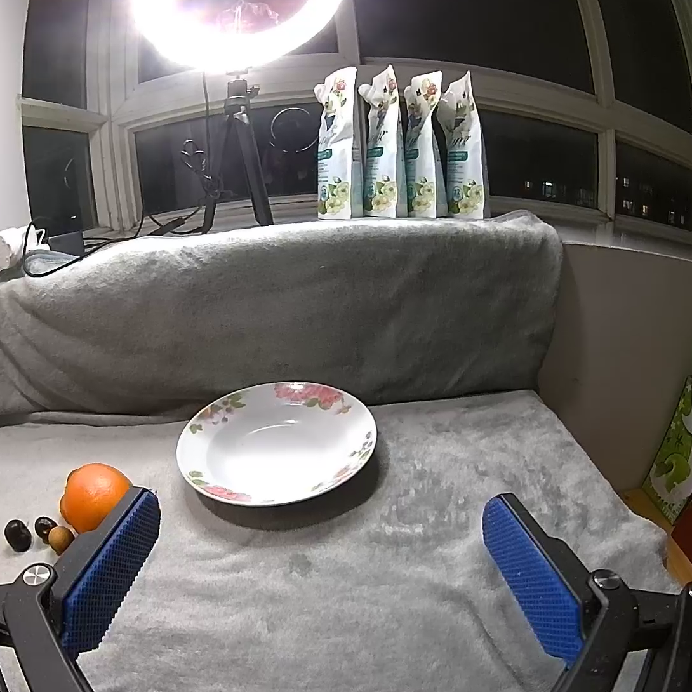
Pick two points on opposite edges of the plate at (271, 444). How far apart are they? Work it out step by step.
Physical size ≈ 17.7 cm
Edges: (178, 463), (374, 424)
Apparent size = √((374 - 178)² + (463 - 424)²) = 200 px
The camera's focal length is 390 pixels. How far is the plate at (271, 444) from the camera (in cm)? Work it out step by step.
Distance = focal length × physical size / apparent size = 390 × 17.7 / 200 = 34.5 cm
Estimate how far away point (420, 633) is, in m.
0.191
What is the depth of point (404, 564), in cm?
24.2
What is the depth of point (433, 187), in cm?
47.4
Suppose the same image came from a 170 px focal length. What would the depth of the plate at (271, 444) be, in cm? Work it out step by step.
Distance = focal length × physical size / apparent size = 170 × 17.7 / 200 = 15.0 cm
